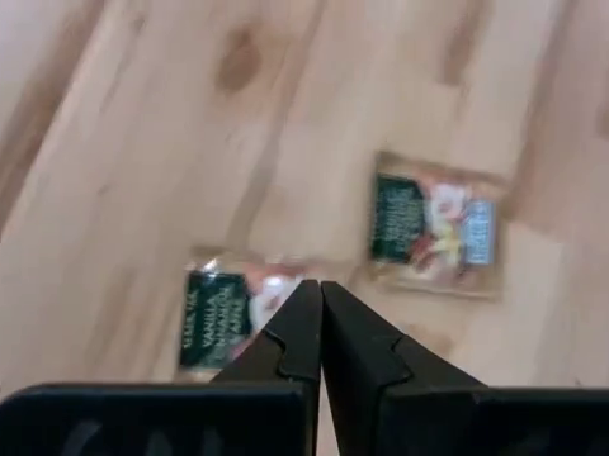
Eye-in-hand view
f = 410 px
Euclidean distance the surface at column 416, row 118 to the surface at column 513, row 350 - 132 mm.
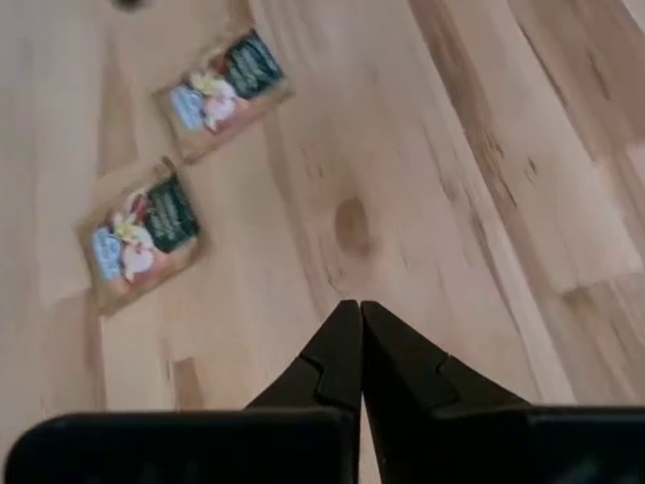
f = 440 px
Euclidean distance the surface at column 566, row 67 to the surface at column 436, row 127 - 64 mm.
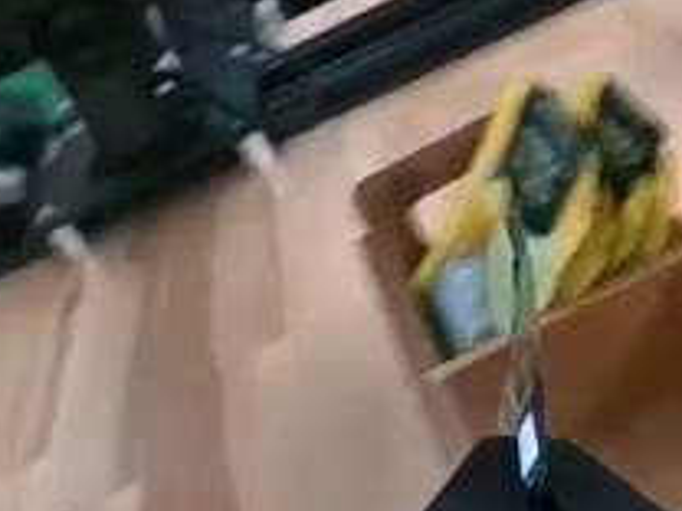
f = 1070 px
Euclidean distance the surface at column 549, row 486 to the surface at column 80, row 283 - 453 mm.
